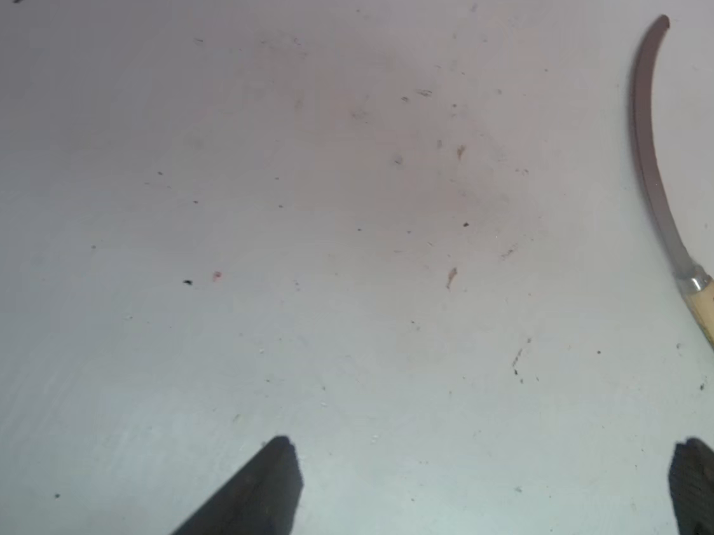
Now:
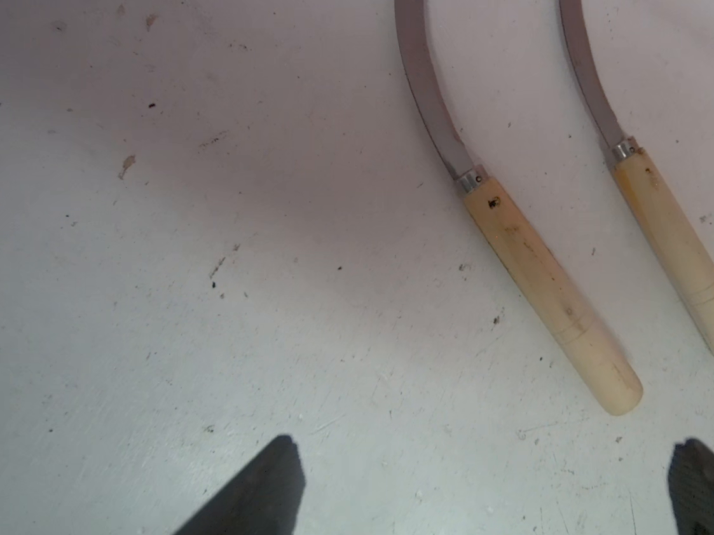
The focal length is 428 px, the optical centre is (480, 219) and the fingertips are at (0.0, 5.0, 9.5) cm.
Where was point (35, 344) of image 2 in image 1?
[398, 429]
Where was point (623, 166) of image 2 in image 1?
out of view
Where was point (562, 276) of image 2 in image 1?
out of view
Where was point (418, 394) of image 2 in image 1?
[653, 450]
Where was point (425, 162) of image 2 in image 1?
[654, 263]
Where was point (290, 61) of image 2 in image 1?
[558, 181]
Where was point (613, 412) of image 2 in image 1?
out of view
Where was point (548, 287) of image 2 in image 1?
out of view
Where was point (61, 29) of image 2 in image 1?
[399, 163]
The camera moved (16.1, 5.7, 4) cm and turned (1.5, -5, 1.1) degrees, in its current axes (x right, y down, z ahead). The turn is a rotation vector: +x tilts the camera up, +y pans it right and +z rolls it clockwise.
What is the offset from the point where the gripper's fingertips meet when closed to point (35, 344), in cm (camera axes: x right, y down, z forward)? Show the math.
Match in image 1: (398, 429)
Lens distortion: small
Corrected for the turn = (398, 429) rotated by (-1.5, 5, -1.1) degrees = (439, 442)
Shift in x = 439 − 35 = 404 px
Pixels from centre = 439 − 480 = -41 px
Depth = (focal length × move right − pixels from centre × move ahead) / shift = (428 × 16.1 − (-41) × 4) / 404 = (6890.8 − (-164)) / 404 = 7054.8 / 404 = 17.5 cm
Right of the camera ≈ -18.3 cm
Down from the camera ≈ 4.8 cm
Offset = (right, down, depth) − fingertips = (-18.3, 4.8, 17.5) − (0.0, 5.0, 9.5) = (-18.3, -0.2, 8.0) cm
Between the fingers? no
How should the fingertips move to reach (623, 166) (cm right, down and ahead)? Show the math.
Match in image 1: out of view, so can't triangulate
Depth ≈ 23.1 cm
Right of the camera ≈ 7.7 cm
Down from the camera ≈ -2.7 cm
Offset = (right, down, depth) − fingertips = (7.7, -2.7, 23.1) − (0.0, 5.0, 9.5) = (7.7, -7.7, 13.6) cm
Between the fingers? no
